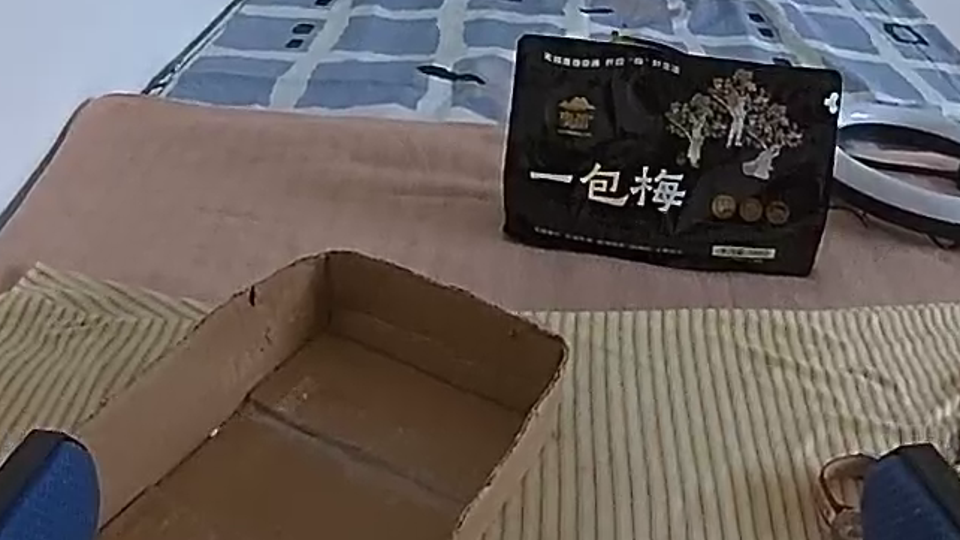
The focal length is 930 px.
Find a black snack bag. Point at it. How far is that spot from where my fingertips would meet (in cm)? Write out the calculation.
Where the fingertips would meet: at (470, 423), depth ≈ 13.1 cm
Black snack bag: at (655, 153), depth ≈ 64.6 cm
Ahead = object depth − fingertip depth = 64.6 − 13.1 = 51.5 cm
Right of the fingertips ≈ 13.0 cm
Down from the fingertips ≈ -5.6 cm
Total distance = √(ahead² + right² + down²) = √(51.5² + 13.0² + (-5.6)²) = 53.4 cm
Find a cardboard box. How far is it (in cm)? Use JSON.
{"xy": [314, 464], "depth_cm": 46.8}
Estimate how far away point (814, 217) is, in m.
0.63
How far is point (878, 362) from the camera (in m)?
0.56
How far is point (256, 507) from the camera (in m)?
0.44
